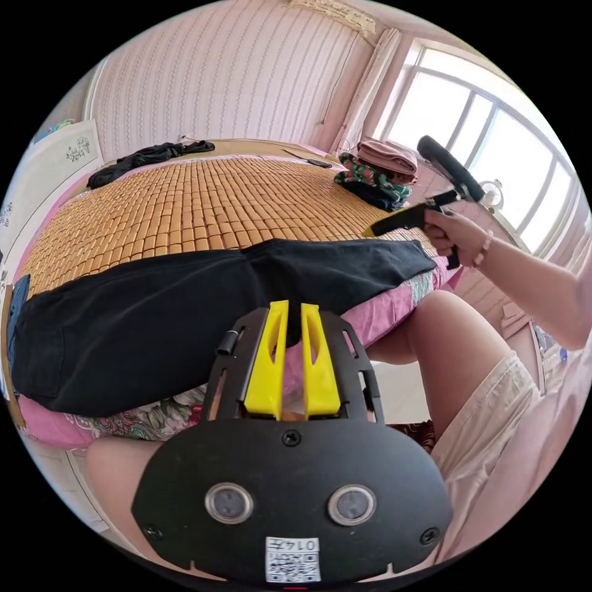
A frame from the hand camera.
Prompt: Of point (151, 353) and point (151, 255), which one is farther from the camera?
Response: point (151, 255)

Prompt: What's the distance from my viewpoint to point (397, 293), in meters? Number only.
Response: 0.422

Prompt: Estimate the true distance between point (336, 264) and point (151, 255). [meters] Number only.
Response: 0.409

